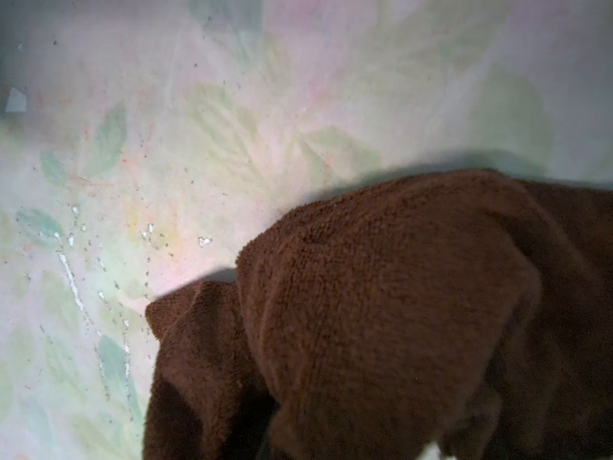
the point at <553, 347> depth value:
0.090 metres
proximity winner the point at <386, 122> vs the point at <38, 25>:
the point at <386, 122>
camera-to-point at <310, 170> distance:
0.108 metres
the point at <169, 180> → the point at <38, 25> length:
0.108 metres
the point at <169, 180> distance to camera:
0.123 metres
